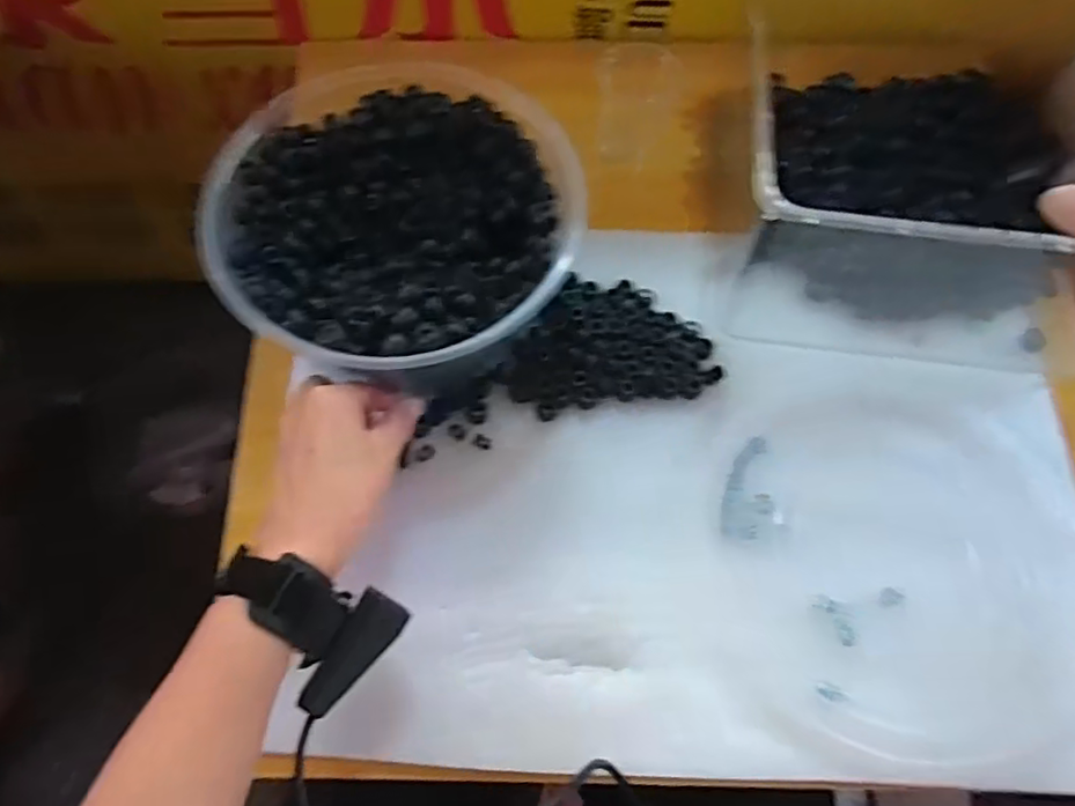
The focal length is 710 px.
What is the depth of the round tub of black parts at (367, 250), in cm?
50.2
